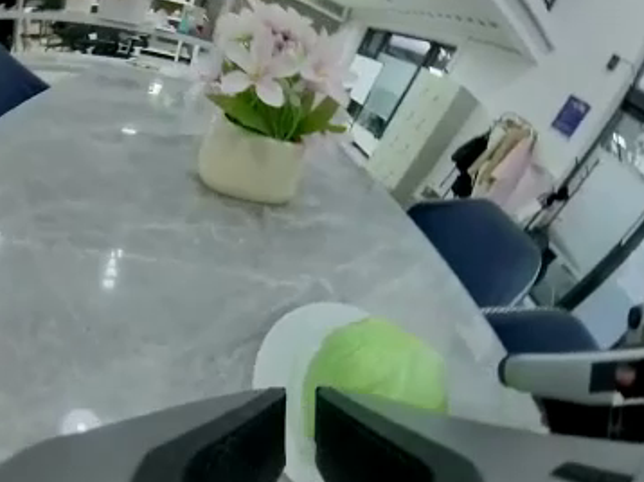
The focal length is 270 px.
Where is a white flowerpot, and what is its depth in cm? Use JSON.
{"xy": [241, 164], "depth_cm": 26.2}
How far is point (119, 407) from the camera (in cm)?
11.5
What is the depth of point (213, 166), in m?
0.274
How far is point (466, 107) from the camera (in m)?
2.974
